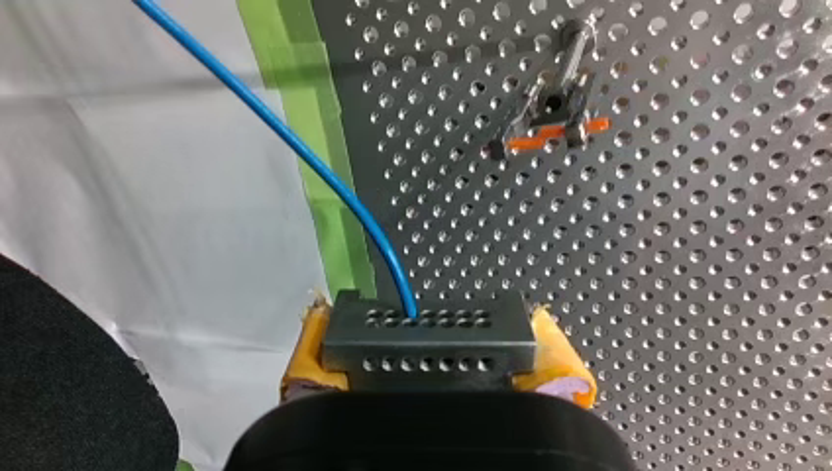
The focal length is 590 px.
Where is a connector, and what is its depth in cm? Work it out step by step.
Location: (428, 324)
Opposite edges: (322, 340), (534, 340)
Size in pixels = 534 − 322 = 212 px
Actual size ≈ 4.0 cm
Distance = focal length × actual size ÷ size in pixels = 590 × 4.0 ÷ 212 = 11.1 cm
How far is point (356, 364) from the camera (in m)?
0.113
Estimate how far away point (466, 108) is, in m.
0.363
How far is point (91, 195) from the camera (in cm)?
51.7
